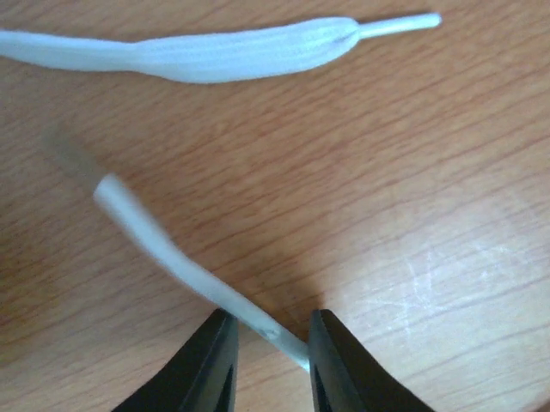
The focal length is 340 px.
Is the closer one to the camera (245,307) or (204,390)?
(204,390)

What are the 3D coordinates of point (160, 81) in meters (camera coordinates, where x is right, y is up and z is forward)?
(-0.026, 0.030, 0.079)

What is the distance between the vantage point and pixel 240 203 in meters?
0.087

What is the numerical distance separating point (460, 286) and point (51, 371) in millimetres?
122

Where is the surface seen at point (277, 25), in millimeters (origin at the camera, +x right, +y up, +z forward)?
(1, 42, 77)

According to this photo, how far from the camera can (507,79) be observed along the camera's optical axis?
81mm

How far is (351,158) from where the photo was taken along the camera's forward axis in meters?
0.085

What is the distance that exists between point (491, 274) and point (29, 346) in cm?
13.4

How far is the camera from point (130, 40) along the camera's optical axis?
7.7cm

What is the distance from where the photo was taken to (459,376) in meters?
0.103

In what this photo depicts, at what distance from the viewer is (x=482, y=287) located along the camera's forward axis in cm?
9.5

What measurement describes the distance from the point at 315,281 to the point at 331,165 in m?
0.033

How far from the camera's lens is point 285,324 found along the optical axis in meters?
0.097

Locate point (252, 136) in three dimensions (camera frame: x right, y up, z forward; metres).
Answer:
(-0.005, 0.018, 0.083)

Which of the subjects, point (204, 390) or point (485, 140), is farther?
point (485, 140)

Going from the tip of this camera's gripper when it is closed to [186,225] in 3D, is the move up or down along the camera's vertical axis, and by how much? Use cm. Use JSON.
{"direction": "up", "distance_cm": 3.0}

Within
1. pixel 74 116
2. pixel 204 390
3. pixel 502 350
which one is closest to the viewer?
pixel 204 390

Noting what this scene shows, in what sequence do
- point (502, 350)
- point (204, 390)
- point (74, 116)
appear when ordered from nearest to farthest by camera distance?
point (204, 390)
point (74, 116)
point (502, 350)

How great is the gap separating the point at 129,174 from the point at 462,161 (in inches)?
3.36

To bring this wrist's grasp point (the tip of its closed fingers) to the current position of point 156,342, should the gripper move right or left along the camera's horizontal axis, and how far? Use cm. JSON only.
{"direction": "left", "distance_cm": 3.4}

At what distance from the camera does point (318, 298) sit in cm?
9.5

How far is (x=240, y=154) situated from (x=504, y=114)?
0.067m

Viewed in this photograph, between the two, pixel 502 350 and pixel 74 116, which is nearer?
pixel 74 116

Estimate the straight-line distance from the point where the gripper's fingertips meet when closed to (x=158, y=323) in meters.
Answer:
0.033

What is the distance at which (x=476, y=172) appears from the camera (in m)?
0.087

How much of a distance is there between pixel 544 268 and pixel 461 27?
2.75 inches

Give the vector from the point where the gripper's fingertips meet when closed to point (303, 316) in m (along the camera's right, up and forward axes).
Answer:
(0.008, 0.003, 0.001)
